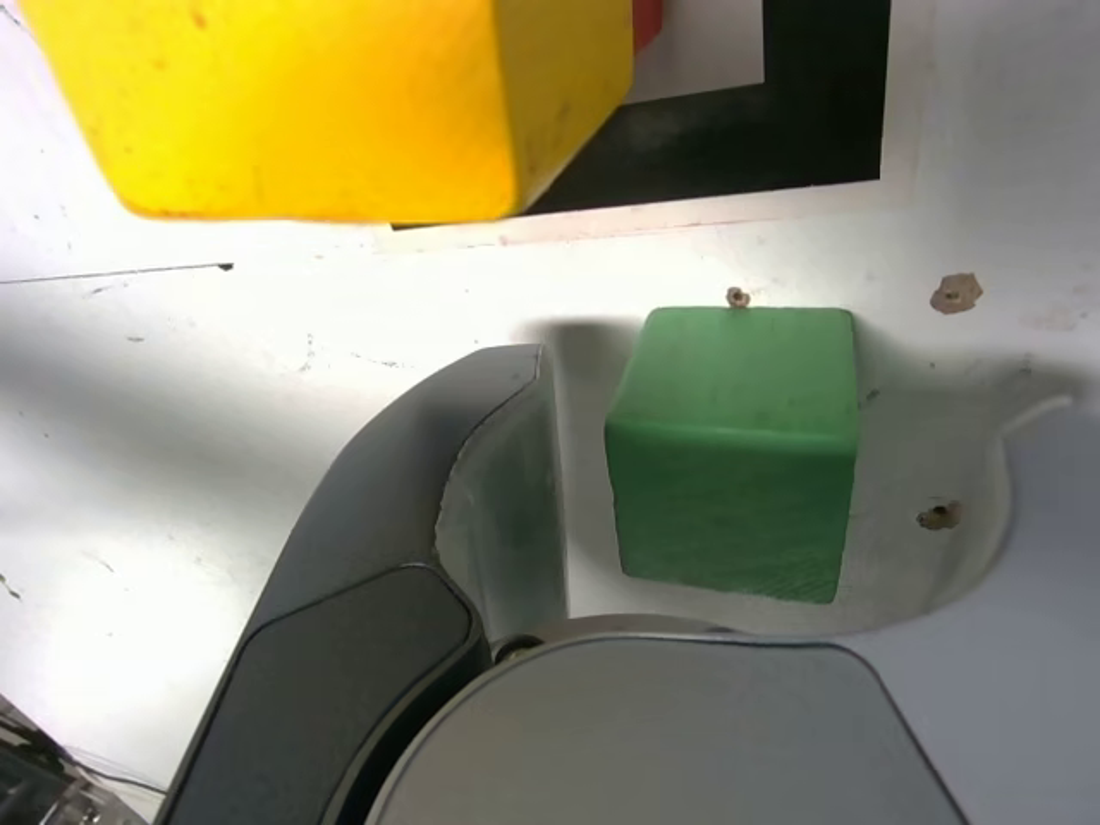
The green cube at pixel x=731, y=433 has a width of four centimetres.
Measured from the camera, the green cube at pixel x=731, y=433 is eleven centimetres away.
